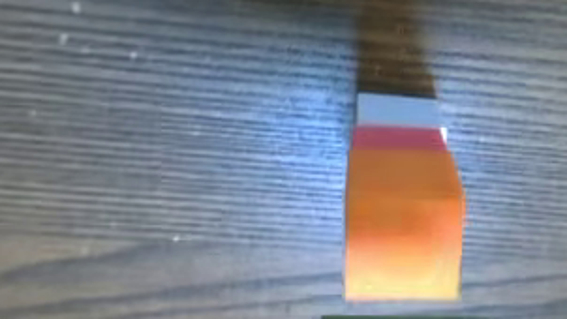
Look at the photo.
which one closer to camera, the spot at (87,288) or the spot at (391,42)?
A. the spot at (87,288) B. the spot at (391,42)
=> B
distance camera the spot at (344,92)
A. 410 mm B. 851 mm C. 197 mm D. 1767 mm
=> C
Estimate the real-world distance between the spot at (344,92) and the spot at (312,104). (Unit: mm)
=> 11 mm
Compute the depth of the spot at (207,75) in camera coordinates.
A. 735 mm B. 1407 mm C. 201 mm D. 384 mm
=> C
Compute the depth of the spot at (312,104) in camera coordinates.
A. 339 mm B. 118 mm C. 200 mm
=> C
